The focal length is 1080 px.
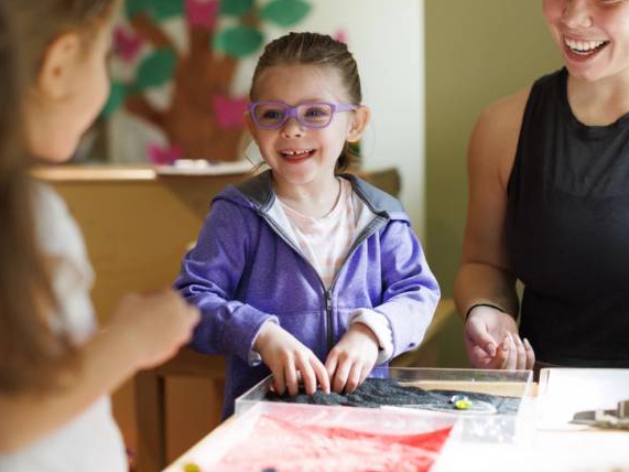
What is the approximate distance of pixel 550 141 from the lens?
2004 mm

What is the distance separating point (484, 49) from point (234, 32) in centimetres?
100

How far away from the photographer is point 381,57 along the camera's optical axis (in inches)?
145

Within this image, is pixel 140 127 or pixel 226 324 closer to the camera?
pixel 226 324

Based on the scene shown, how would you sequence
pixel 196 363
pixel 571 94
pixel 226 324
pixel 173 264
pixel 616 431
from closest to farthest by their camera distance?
pixel 616 431 → pixel 226 324 → pixel 571 94 → pixel 196 363 → pixel 173 264

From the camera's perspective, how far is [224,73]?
13.1ft

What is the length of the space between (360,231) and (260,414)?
21.5 inches

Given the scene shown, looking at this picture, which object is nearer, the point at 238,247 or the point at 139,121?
the point at 238,247

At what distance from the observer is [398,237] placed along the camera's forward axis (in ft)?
6.32

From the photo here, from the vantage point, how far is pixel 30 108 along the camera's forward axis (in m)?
1.10

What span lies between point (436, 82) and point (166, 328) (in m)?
2.62

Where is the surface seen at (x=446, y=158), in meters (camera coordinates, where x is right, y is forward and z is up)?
(0.44, 3.54, 0.26)

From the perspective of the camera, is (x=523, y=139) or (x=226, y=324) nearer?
(x=226, y=324)

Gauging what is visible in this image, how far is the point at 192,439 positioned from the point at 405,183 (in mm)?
1180

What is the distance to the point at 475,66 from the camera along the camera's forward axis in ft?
11.3

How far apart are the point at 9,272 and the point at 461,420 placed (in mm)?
633

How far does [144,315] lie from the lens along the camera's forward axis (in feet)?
3.40

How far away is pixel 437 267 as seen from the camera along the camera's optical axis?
3.56 metres

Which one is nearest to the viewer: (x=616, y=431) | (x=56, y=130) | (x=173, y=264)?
(x=56, y=130)

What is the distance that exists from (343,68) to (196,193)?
5.58ft

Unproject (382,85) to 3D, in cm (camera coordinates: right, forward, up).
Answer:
(23, 367, 51)

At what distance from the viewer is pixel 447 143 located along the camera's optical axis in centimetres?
353

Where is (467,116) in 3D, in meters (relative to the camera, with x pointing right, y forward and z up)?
(0.50, 3.50, 0.39)
